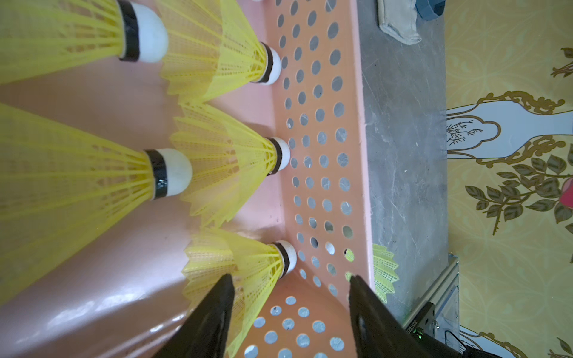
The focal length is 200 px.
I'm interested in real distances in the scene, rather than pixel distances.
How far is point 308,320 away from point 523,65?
0.648 meters

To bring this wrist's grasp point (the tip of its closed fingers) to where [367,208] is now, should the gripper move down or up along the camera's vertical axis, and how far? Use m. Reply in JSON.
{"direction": "up", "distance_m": 0.030}

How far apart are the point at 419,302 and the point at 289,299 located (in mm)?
364

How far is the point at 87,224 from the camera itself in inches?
3.24

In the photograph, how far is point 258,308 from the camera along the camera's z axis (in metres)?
0.130

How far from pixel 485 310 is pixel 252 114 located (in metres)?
0.730

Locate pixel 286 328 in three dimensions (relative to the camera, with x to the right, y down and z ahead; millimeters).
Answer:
(-1, 101, 138)

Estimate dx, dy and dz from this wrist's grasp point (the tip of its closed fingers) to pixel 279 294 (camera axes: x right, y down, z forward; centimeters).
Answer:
(-0.7, 4.4, 7.1)

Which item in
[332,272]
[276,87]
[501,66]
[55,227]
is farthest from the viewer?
[501,66]

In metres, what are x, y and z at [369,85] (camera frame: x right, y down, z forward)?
(0.110, -0.111, 0.270)

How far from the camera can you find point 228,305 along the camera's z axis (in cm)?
8.9

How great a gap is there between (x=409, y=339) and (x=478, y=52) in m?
0.674

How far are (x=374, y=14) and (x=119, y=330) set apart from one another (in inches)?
15.81

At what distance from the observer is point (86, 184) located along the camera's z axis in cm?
7.9

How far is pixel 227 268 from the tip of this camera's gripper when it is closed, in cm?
5.8

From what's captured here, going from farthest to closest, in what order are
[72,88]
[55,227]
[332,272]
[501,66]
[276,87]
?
[501,66], [276,87], [332,272], [72,88], [55,227]

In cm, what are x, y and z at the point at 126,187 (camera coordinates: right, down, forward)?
(-7.4, 0.6, 9.1)

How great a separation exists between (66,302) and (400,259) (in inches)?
15.12

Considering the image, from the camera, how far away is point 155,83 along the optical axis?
0.397 feet

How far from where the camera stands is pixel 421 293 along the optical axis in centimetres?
39.3

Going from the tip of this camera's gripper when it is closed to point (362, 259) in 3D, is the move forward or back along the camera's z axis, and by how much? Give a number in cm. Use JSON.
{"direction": "forward", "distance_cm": 2.9}

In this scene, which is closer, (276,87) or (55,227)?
(55,227)

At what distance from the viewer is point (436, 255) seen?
1.452 feet

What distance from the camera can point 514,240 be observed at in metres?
0.456

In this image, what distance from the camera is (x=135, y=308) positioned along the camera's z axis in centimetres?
11.8

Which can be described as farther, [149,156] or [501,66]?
[501,66]

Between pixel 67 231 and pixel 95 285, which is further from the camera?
pixel 95 285
